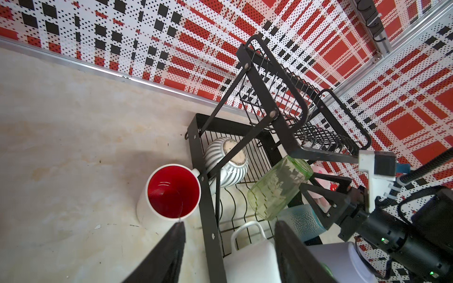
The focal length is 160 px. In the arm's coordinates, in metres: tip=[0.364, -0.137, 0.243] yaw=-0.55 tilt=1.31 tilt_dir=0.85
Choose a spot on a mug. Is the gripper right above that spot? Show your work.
Mug: pixel (169, 201)
Going straight down, the gripper lands at: (145, 277)
Offset right in the picture ≈ 0.003 m
Offset up in the picture ≈ 0.105 m
Picture right, in the arm's axes = (cos(yaw), sin(yaw)) = (cos(-0.55), sin(-0.55)) = (0.853, -0.523)
Picture up, in the arm's axes = (-sin(yaw), cos(yaw)) = (0.523, 0.853)
Move = offset right × picture right + offset up × picture up = 0.003 × (0.853, -0.523) + 0.105 × (0.523, 0.853) = (0.057, 0.088) m
Goal = tip + move = (0.364, -0.137) + (0.057, 0.088) = (0.421, -0.049) m
Length of the move = √(0.057² + 0.088²) = 0.105 m
Lined up (within 0.02 m)? 0.105 ≥ 0.02, so no
